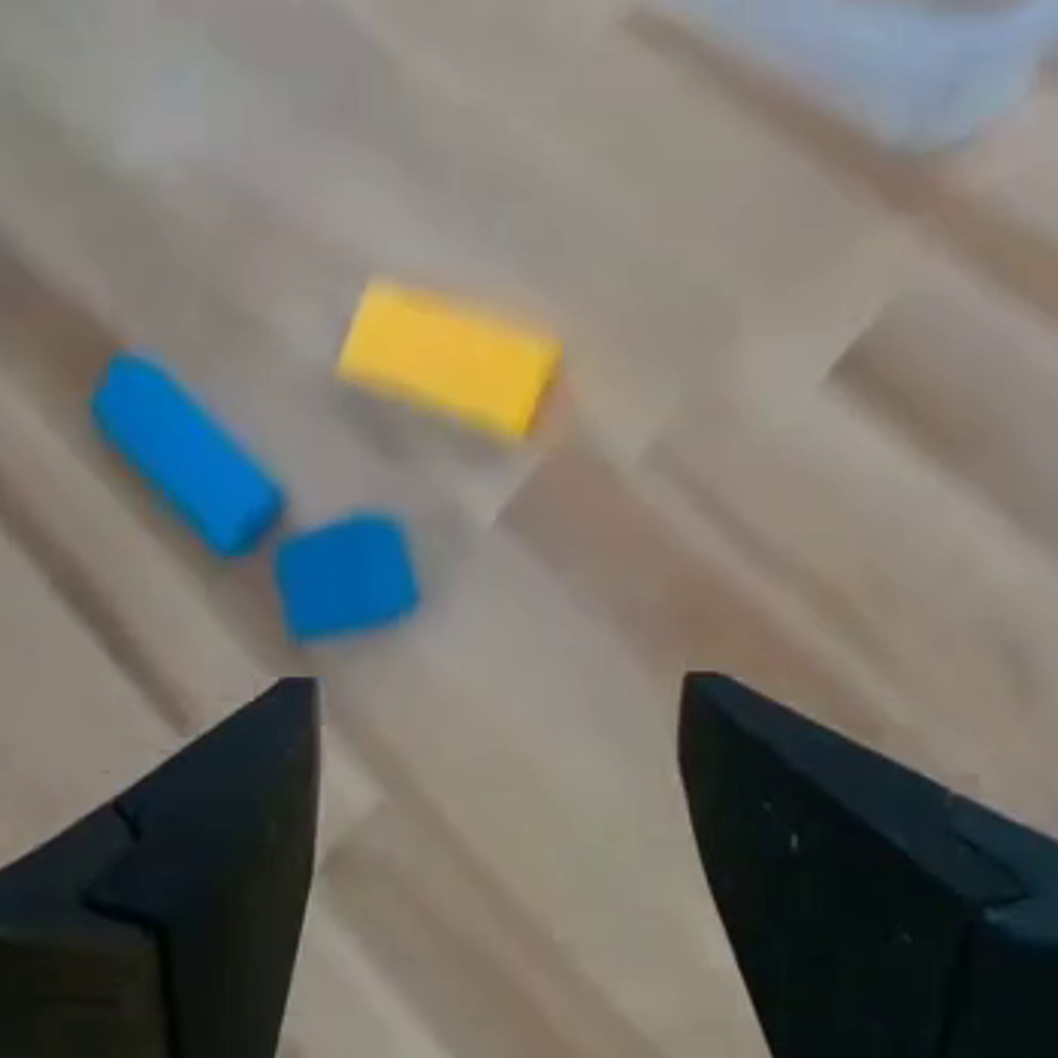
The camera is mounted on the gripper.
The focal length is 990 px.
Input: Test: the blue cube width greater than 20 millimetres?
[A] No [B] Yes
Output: [B]
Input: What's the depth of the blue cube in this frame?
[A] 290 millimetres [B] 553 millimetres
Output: [A]
